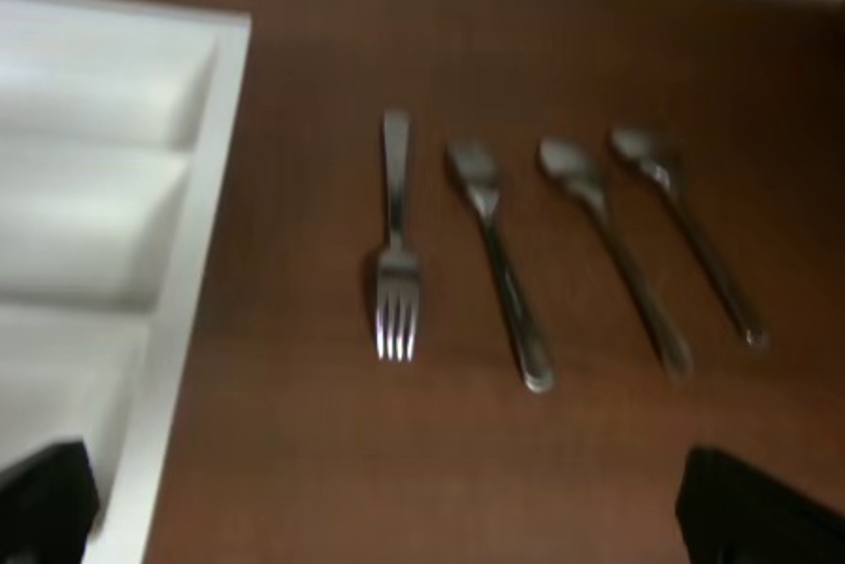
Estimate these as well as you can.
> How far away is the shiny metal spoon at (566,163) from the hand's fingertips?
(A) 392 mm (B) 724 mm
(A) 392 mm
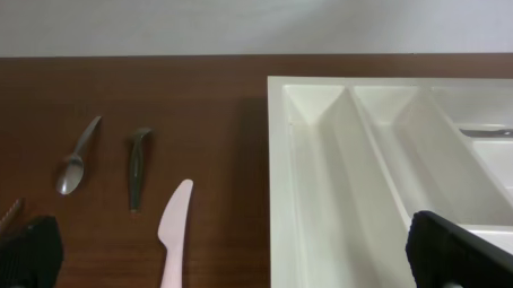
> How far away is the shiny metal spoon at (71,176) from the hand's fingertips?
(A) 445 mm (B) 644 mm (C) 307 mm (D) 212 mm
(C) 307 mm
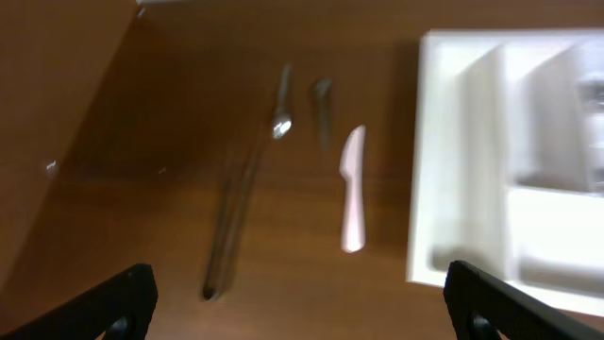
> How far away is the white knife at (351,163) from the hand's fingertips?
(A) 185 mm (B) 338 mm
(B) 338 mm
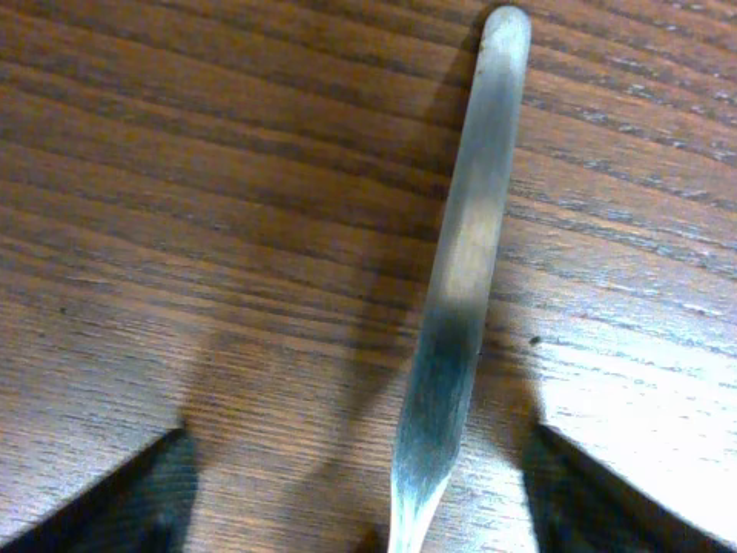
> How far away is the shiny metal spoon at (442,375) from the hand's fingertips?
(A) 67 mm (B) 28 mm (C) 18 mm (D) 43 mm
(B) 28 mm
